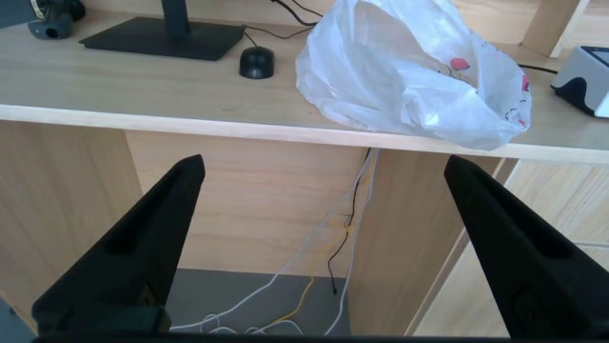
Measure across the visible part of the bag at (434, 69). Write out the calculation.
True size: about 29.5 cm
Opposite edges: (304, 47), (529, 86)
Apparent size = sqrt((529 - 304)^2 + (86 - 47)^2) = 228 px
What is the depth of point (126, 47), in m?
0.50
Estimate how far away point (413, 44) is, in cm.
48.4
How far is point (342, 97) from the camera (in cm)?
35.4
